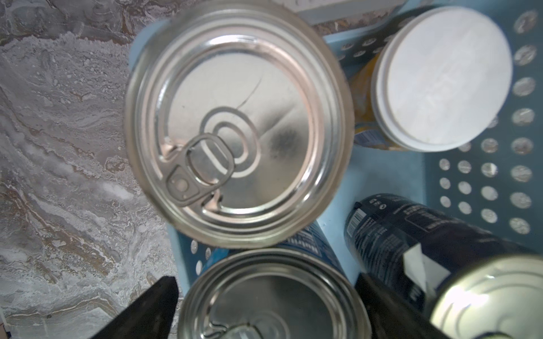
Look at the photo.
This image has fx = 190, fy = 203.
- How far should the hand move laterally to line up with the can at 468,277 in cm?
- 8.4 centimeters to the right
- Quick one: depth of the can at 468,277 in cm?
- 7.9 centimeters
